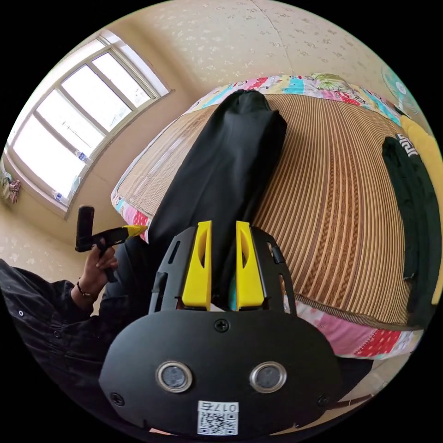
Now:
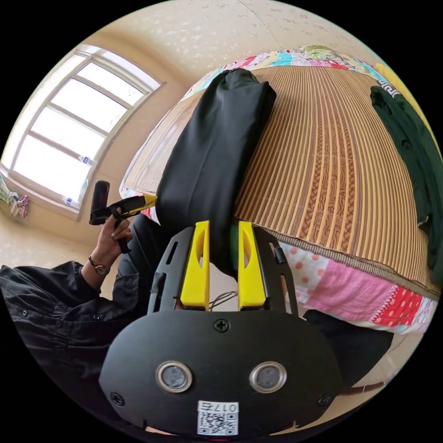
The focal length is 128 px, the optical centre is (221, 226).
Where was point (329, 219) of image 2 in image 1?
[329, 279]
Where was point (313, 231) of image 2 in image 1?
[314, 289]
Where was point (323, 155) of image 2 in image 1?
[332, 212]
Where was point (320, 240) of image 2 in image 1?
[319, 297]
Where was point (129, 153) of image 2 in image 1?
[126, 158]
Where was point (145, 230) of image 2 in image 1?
[137, 251]
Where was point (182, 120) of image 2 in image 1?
[188, 135]
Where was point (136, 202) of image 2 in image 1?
moved
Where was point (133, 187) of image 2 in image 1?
[126, 198]
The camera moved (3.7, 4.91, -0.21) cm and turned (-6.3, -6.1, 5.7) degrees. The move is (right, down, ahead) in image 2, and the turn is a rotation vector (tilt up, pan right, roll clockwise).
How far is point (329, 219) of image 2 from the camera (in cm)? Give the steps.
Match in image 1: (329, 279)
Lens distortion: too large to triangulate
Depth by eye ≈ 11.7 cm
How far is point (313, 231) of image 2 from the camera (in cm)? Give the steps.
Match in image 1: (314, 289)
Lens distortion: too large to triangulate
Depth by eye ≈ 12.6 cm
